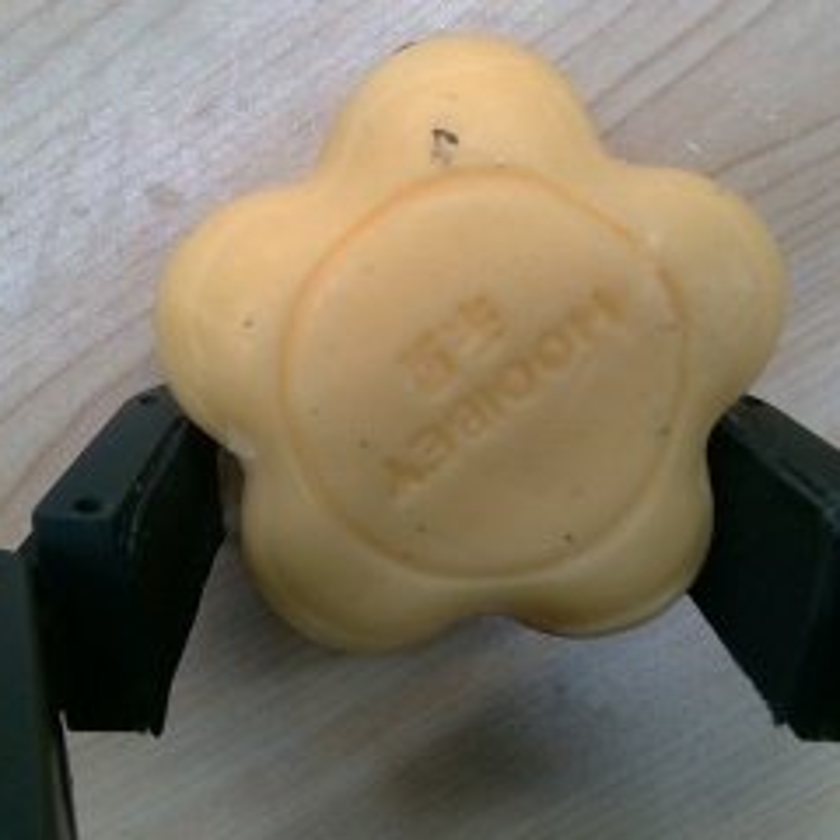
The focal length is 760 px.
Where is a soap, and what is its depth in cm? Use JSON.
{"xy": [470, 320], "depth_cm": 6.0}
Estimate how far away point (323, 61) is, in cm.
9.8
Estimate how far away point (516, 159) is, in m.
0.060
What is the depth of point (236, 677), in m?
0.113
